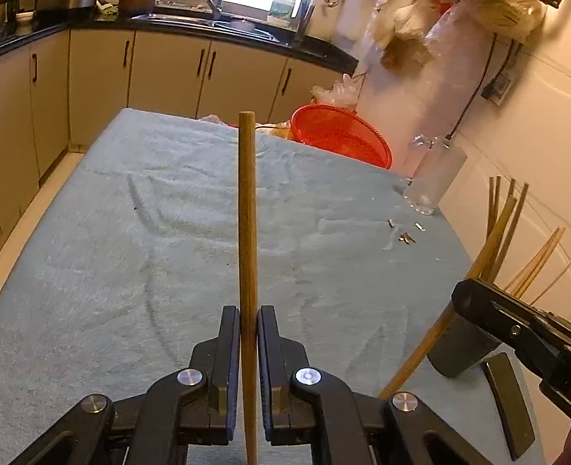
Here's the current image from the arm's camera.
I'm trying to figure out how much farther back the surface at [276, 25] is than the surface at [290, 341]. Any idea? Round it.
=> 61 in
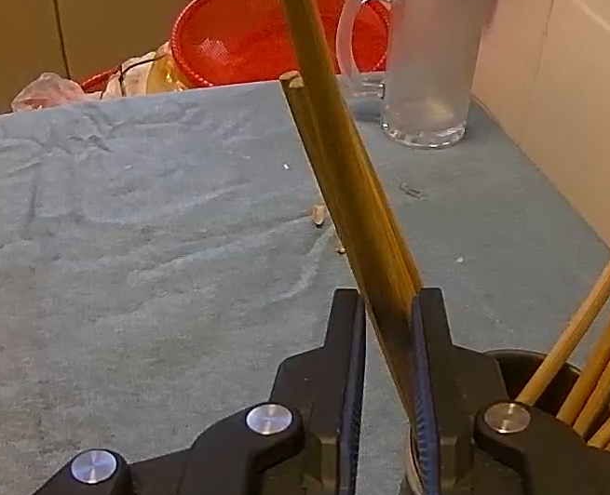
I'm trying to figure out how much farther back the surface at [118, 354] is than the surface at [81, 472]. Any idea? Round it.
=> 10 in
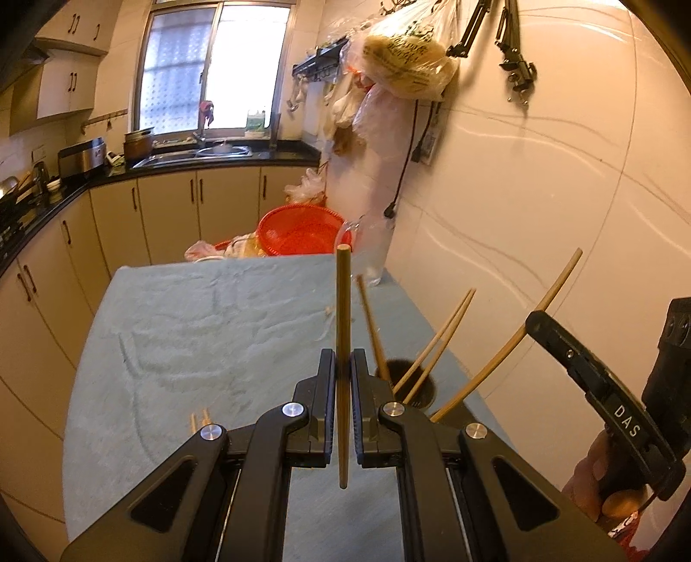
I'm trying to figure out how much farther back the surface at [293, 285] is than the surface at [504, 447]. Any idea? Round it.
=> 20 in
